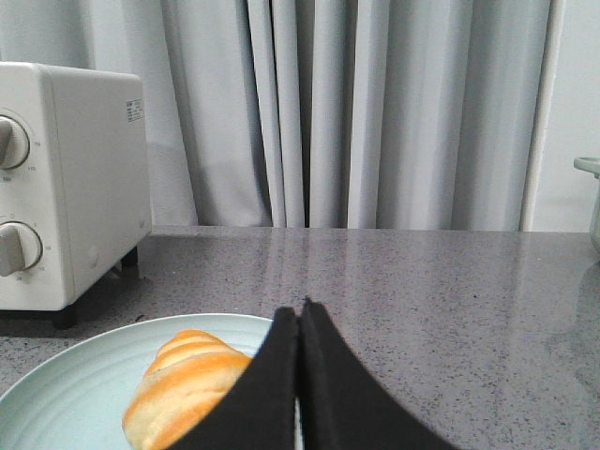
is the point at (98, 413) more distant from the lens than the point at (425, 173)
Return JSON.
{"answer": false}
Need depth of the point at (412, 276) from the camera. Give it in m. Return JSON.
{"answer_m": 0.501}
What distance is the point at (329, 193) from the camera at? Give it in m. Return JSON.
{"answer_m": 0.692}
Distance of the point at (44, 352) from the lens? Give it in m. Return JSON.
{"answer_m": 0.338}
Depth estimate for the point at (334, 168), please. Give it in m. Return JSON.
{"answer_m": 0.684}
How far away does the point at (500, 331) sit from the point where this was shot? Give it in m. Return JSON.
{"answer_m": 0.382}
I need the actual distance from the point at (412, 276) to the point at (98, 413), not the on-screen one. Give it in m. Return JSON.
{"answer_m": 0.335}
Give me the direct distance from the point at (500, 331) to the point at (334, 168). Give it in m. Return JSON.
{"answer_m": 0.364}
